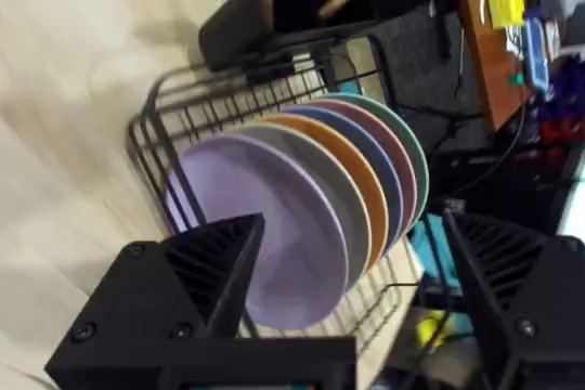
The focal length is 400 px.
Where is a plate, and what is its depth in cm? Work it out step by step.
Position in the image: (248, 180)
Opposite edges: (233, 134), (319, 321)
Size in pixels = √((319 − 233)² + (321 − 134)²) = 206 px
Actual size ≈ 15.6 cm
Depth = focal length × actual size / size in pixels = 400 × 15.6 / 206 = 30.3 cm
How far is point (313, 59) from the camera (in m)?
0.48
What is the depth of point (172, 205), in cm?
34.4
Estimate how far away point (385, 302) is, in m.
0.61
